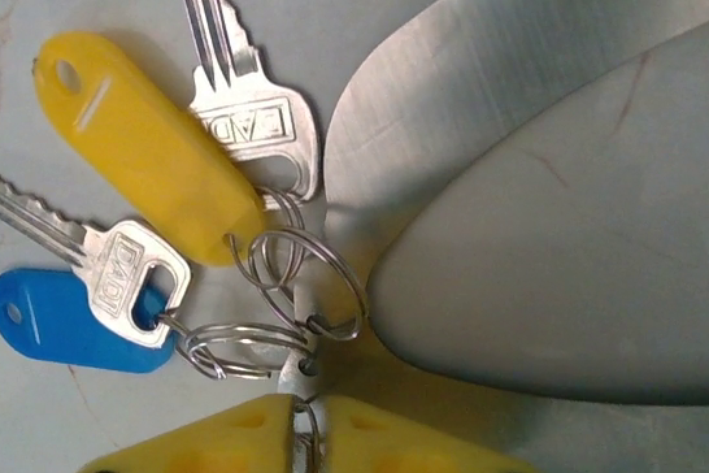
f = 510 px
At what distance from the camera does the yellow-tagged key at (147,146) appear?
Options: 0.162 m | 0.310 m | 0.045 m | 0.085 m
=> 0.085 m
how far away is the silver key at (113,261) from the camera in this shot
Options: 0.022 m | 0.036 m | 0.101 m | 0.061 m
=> 0.101 m
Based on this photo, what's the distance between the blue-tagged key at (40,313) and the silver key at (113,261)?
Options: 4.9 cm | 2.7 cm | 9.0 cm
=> 2.7 cm
